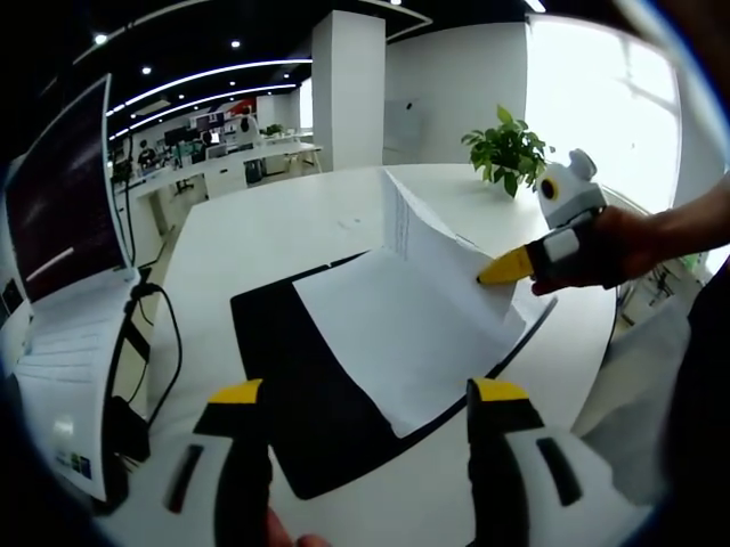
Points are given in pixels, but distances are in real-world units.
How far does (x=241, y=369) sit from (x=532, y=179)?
3.725 ft

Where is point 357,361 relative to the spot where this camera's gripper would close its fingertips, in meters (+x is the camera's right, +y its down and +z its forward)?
(-0.016, 0.045, 0.153)

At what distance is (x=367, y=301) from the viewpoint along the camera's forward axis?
350 mm

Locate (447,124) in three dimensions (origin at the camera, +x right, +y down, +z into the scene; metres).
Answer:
(0.995, -1.862, 2.476)

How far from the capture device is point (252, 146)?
296.1cm

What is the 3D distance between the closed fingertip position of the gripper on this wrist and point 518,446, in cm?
8.0

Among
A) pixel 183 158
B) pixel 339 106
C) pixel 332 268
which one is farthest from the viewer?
pixel 183 158

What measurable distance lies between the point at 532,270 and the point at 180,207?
15.626ft

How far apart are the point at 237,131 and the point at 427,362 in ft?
15.467

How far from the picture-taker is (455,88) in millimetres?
2138

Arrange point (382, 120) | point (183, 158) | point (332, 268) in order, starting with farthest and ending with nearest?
point (183, 158), point (382, 120), point (332, 268)

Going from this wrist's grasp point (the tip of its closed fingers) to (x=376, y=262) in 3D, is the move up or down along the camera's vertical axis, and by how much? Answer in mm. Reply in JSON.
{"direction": "up", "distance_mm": 78}

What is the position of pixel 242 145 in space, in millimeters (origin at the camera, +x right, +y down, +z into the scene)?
(-2190, -2237, 3344)

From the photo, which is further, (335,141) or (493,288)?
(335,141)

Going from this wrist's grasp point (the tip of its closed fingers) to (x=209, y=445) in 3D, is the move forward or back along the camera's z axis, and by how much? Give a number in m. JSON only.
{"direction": "back", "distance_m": 0.070}

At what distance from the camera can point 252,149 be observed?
255.0 cm

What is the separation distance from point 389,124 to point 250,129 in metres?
2.452

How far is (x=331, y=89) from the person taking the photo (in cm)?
212.9

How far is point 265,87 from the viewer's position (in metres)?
4.794

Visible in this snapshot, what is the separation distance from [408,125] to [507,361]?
11.567ft

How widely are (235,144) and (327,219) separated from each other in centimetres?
430.1

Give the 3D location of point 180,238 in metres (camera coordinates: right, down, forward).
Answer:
(-0.555, -0.103, 0.549)

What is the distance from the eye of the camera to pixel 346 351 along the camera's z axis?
28.1 centimetres

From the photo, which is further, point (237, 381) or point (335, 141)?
point (335, 141)

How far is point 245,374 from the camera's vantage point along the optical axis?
24.6cm

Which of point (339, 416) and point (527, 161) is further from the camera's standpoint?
point (527, 161)

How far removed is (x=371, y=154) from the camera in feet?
9.431
